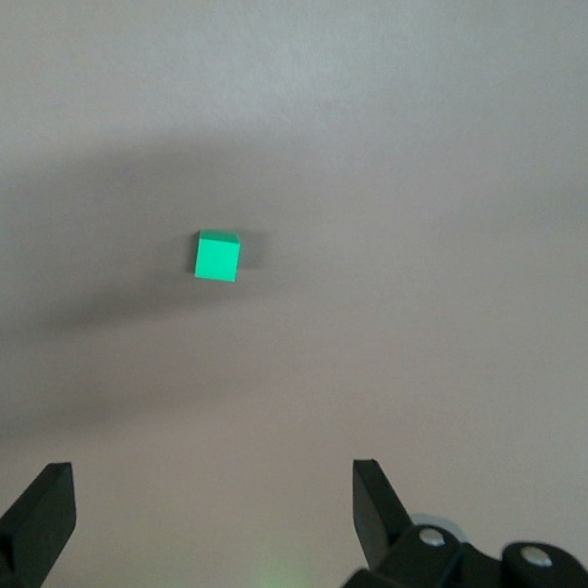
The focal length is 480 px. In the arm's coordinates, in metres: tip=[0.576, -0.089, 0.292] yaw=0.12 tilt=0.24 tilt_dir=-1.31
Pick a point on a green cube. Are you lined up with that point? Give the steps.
Green cube: at (219, 248)
Spot straight below the gripper: (219, 255)
Offset right in the image ≈ 0.001 m
Offset up in the image ≈ 0.006 m
Image right, in the arm's axes = (cos(yaw), sin(yaw)) = (cos(0.12), sin(0.12)) = (0.993, 0.120)
Image up, in the arm's axes = (-sin(yaw), cos(yaw)) = (-0.120, 0.993)
Move = offset right · image right + offset up · image up = 0.001 · (0.993, 0.120) + 0.006 · (-0.120, 0.993) = (0.000, 0.006) m
Target = tip + move = (0.576, -0.089) + (0.000, 0.006) = (0.576, -0.083) m
Distance to move = √(0.000² + 0.006²) = 0.006 m
Lined up (within 0.02 m)? 0.006 < 0.02, so yes
